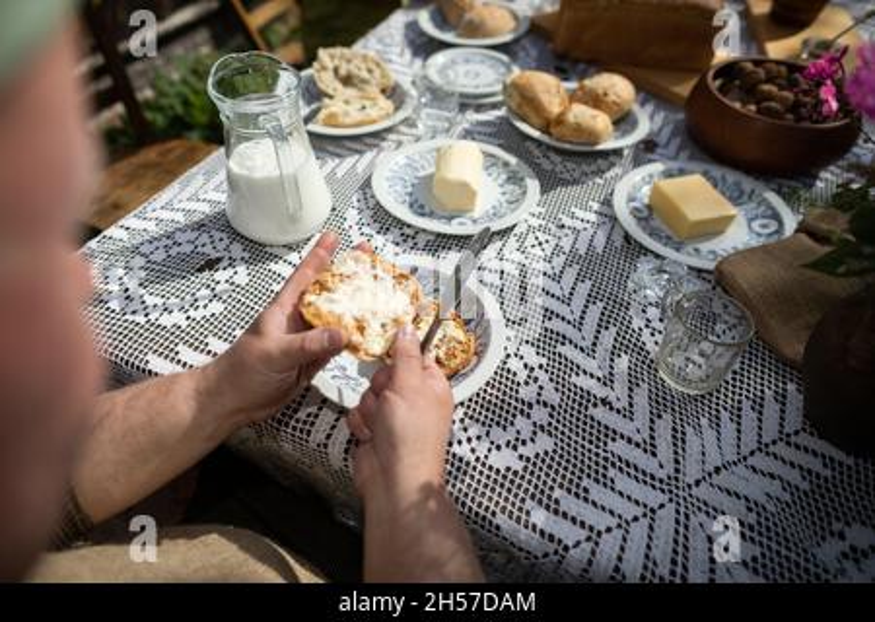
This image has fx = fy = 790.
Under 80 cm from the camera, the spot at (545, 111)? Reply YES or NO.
NO
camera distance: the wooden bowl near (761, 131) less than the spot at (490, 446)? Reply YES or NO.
NO
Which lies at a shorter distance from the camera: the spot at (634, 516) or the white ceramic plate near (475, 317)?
spot at (634, 516)
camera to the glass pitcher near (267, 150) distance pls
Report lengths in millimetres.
867
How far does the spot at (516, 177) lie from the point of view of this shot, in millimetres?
1005
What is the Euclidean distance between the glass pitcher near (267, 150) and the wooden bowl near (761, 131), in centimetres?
60
